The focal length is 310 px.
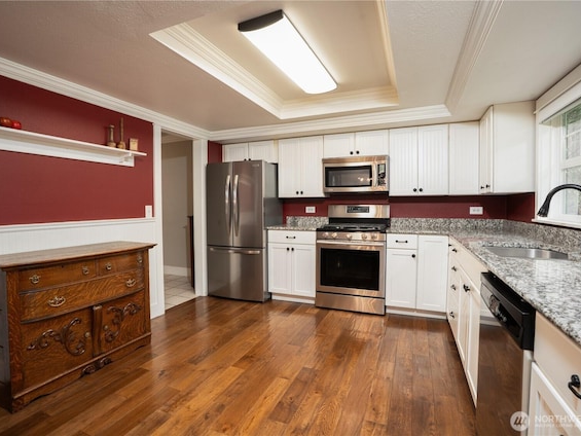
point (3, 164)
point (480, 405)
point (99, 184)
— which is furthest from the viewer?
point (99, 184)

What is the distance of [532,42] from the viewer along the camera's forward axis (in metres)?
1.75

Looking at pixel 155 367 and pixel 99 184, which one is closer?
pixel 155 367

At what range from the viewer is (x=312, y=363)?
2398 mm

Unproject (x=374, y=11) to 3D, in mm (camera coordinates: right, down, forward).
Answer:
(529, -1302, 1975)

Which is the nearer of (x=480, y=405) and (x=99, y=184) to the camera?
(x=480, y=405)

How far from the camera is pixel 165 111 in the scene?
127 inches

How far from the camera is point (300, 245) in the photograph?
12.5ft

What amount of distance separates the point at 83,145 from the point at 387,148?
314cm

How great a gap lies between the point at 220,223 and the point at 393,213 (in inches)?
87.8

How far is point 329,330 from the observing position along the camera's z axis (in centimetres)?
302

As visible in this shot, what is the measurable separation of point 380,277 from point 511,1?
102 inches

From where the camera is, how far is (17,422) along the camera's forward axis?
1679 mm

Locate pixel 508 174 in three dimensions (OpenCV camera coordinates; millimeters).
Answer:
(1920, -387, 2823)

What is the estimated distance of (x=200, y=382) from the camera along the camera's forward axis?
2.11 meters

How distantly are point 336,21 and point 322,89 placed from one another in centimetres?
94

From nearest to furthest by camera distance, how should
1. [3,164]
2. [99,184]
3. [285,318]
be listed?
1. [3,164]
2. [99,184]
3. [285,318]

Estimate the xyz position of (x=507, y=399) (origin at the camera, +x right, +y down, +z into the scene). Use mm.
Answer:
(795, 667, 1175)

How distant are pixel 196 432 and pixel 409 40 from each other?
2556 mm

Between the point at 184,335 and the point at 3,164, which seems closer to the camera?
the point at 3,164

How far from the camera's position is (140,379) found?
2120 mm

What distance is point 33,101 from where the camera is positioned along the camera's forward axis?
2246mm

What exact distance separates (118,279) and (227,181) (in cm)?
193
